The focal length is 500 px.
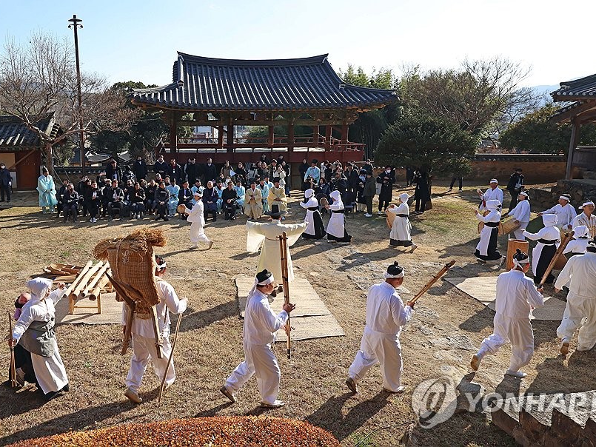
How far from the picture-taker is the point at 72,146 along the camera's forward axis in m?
33.1

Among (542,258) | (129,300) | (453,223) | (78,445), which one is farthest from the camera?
(453,223)

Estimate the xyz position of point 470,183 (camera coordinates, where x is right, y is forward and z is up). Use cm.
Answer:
(832, 2558, 197)

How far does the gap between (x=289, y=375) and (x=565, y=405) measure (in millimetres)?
2835

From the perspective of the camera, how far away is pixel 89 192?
15222mm

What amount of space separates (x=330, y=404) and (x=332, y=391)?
0.28 metres

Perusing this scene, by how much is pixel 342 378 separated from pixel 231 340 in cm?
174

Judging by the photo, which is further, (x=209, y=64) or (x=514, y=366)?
(x=209, y=64)

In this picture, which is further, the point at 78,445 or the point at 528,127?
the point at 528,127

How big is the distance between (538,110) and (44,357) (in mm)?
30619

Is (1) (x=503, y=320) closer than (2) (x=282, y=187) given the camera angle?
Yes

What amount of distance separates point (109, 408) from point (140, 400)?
0.33m

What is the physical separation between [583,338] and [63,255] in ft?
32.6

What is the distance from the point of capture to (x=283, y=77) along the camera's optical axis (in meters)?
25.3

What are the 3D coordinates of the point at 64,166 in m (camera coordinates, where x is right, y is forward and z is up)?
(-11.47, 23.65, 2.79)

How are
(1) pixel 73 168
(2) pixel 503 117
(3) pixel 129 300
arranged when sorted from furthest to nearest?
(2) pixel 503 117 > (1) pixel 73 168 > (3) pixel 129 300

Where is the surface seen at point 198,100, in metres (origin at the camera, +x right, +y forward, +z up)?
(-4.25, 21.10, 5.26)

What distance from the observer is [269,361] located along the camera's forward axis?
206 inches

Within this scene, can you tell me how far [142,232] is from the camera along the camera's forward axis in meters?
5.08

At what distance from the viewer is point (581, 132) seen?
85.0ft

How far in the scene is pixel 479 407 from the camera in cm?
548

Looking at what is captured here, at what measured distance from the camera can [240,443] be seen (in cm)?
388

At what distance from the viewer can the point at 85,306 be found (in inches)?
311
